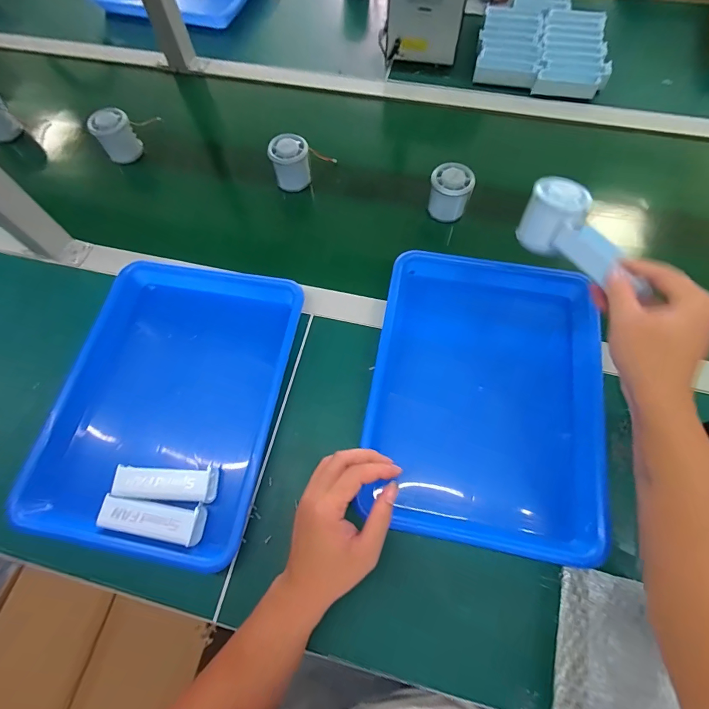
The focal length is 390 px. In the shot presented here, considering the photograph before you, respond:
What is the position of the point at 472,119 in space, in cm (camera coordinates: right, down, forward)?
(32.4, -64.6, 106.4)

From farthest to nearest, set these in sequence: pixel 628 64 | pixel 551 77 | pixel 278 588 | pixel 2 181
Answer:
pixel 628 64, pixel 551 77, pixel 2 181, pixel 278 588

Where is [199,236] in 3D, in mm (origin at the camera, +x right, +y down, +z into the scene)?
(-396, -301, 986)

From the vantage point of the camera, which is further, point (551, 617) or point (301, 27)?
point (301, 27)

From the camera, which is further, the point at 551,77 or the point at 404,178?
the point at 404,178

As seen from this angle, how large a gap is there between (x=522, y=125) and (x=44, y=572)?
155.9cm

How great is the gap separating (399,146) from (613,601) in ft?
3.514

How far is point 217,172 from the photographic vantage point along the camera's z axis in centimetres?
91.7

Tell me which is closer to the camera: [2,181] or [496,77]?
[2,181]

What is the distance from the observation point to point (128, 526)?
39.4 cm

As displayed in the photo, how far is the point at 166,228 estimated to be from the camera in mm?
913

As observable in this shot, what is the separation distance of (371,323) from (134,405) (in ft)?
1.255

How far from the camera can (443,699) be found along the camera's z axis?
1.322 ft

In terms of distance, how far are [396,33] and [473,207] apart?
68.6 cm

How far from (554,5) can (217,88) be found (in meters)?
0.663

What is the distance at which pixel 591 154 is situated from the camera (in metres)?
1.319

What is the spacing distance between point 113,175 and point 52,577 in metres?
0.766

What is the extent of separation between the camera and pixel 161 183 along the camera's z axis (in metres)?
0.837

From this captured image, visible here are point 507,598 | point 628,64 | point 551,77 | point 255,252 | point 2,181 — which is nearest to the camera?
point 507,598

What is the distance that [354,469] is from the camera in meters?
0.350

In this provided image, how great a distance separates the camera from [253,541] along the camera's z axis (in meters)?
0.407

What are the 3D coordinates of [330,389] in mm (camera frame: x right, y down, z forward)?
(-30, 43, 477)

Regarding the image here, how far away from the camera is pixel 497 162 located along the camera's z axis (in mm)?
1199
